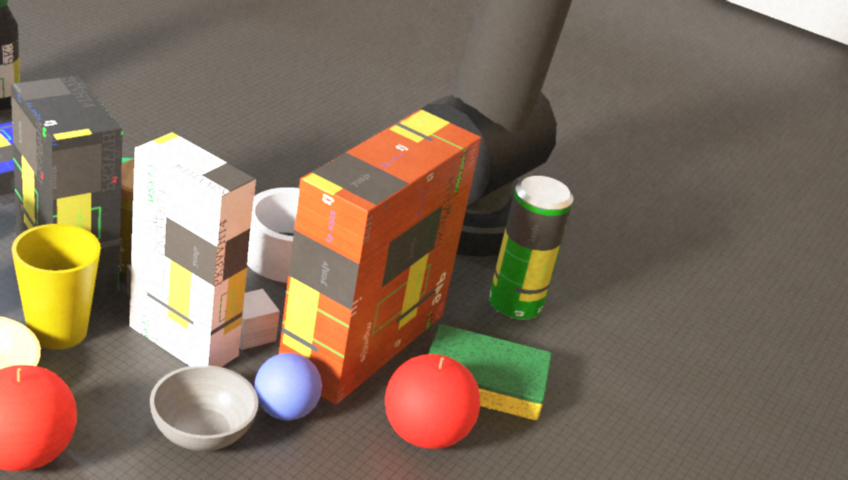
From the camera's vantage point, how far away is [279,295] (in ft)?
3.556

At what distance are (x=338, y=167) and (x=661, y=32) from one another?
3.243 ft

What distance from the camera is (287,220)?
3.810ft

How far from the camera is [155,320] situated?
0.988 m

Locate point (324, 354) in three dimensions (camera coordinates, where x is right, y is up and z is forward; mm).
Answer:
(-81, -94, 956)

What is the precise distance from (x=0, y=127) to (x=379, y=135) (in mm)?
458

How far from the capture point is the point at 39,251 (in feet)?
3.188

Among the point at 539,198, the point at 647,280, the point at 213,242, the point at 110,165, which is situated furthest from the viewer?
the point at 647,280

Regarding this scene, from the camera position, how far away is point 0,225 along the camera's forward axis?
1102mm

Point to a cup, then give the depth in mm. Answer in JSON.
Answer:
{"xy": [56, 291], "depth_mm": 931}

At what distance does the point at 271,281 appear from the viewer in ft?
3.607

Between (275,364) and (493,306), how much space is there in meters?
0.265

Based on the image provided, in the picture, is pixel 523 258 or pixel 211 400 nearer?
pixel 211 400

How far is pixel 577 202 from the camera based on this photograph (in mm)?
1311

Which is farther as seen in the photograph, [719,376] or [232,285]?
[719,376]

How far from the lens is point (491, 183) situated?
1.134m

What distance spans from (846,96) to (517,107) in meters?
0.766

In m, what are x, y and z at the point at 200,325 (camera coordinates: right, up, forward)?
(-0.182, -0.070, 0.954)

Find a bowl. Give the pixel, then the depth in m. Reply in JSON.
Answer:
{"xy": [203, 407], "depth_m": 0.940}
